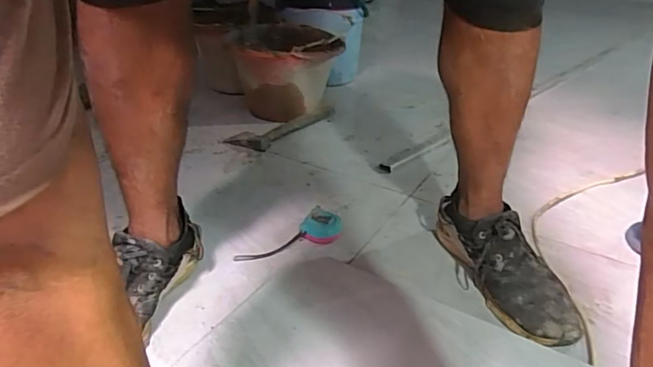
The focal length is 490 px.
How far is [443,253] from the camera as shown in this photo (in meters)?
0.83

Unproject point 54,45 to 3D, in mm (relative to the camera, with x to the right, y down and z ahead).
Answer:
(-116, -59, 210)

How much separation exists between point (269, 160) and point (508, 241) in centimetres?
57.9

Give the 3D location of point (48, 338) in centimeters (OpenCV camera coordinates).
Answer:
(-13.4, 7.5, 23.7)

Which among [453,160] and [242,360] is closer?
[242,360]

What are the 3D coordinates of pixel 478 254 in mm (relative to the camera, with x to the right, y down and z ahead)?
(225, 105, 731)

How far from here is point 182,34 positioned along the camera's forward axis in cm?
54.8

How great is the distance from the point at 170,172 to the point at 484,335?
0.45m

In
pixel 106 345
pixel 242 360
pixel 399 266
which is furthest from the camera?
pixel 399 266

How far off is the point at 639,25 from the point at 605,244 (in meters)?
1.76

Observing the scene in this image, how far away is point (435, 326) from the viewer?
0.65m

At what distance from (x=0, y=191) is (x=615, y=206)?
3.468ft

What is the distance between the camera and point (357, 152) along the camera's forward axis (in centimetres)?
117.7

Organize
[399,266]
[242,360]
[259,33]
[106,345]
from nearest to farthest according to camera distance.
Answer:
[106,345] < [242,360] < [399,266] < [259,33]

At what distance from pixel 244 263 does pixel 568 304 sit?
47.5 cm

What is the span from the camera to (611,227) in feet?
3.05

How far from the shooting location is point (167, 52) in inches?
21.28

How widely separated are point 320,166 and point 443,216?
1.135 feet

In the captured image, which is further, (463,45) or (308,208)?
(308,208)

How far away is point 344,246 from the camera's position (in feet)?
2.75

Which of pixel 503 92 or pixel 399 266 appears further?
pixel 399 266

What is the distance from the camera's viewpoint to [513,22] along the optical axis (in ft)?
1.82

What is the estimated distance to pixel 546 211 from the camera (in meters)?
0.96
